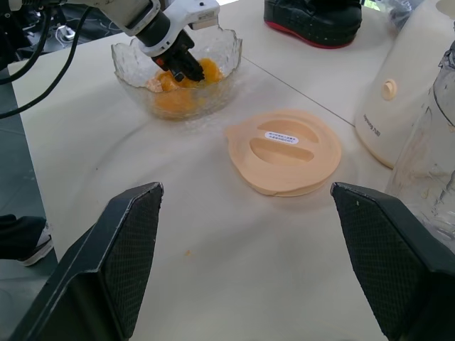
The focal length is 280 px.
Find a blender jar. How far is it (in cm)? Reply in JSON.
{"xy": [422, 180], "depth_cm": 17.0}
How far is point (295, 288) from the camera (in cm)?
23.8
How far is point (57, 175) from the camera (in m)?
0.339
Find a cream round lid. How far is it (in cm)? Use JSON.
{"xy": [285, 152], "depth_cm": 32.5}
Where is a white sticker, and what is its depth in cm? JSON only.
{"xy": [281, 138], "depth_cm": 32.8}
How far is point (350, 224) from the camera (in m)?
0.088
